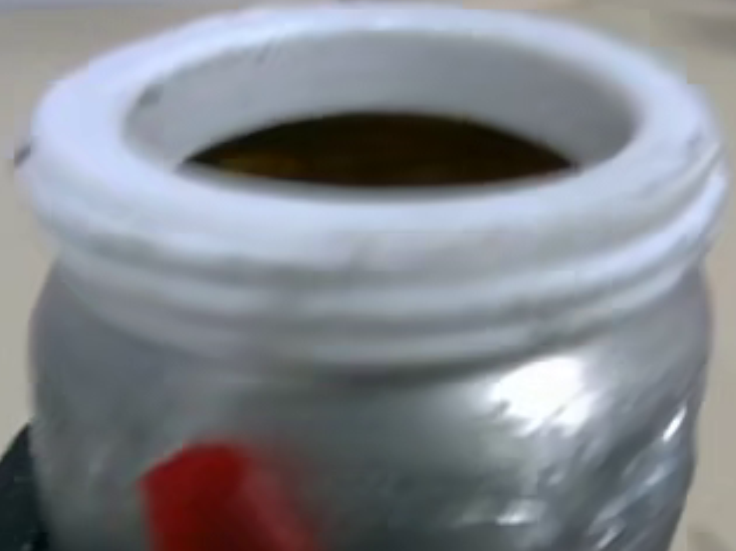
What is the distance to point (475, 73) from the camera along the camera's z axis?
70 mm

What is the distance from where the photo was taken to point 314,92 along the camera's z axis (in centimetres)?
7.3

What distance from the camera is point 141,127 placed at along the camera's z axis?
0.223 ft

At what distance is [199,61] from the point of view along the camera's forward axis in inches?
2.80
